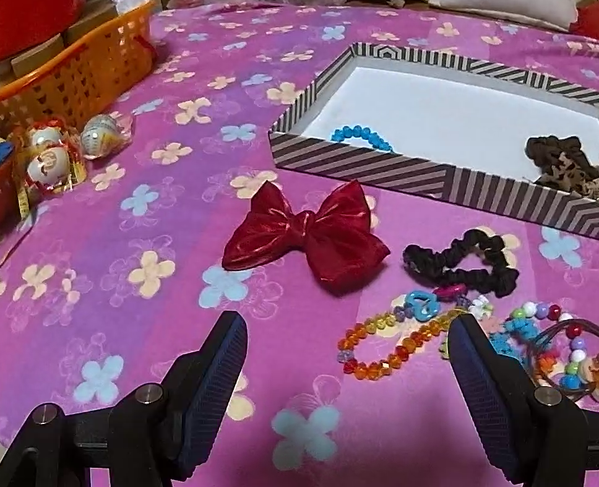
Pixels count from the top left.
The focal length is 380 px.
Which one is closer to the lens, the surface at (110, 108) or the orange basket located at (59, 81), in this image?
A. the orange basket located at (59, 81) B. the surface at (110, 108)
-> A
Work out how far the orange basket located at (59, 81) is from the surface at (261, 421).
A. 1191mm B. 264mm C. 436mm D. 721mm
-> C
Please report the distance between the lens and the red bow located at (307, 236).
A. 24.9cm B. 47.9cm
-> A
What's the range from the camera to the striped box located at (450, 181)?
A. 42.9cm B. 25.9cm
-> B
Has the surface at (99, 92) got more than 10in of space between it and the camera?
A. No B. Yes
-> B
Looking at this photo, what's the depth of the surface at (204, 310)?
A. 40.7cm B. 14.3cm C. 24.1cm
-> C
